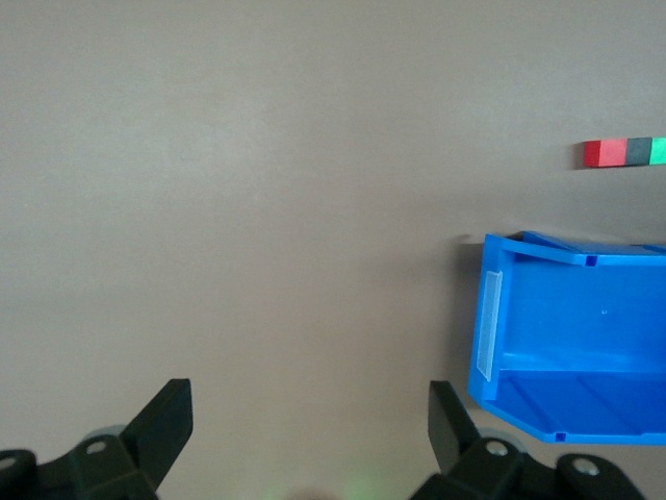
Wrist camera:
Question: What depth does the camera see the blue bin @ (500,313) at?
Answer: Around 54.3cm.

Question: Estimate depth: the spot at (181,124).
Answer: It's 56.1cm away.

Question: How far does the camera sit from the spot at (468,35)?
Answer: 53.4cm or so.

